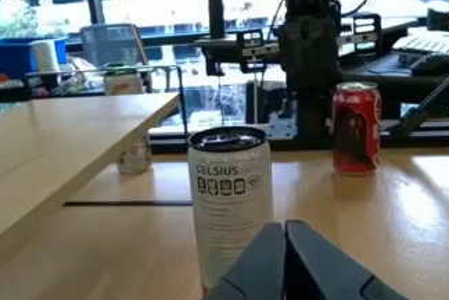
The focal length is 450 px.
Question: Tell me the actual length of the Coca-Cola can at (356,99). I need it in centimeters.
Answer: Approximately 12.4 centimeters

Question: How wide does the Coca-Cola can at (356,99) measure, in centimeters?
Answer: Approximately 6.1 centimeters

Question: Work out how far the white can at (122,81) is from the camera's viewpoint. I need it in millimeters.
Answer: Approximately 661 millimeters

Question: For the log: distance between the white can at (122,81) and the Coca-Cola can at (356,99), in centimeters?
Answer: Approximately 33.6 centimeters

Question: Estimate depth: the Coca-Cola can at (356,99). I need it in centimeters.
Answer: Approximately 59.1 centimeters

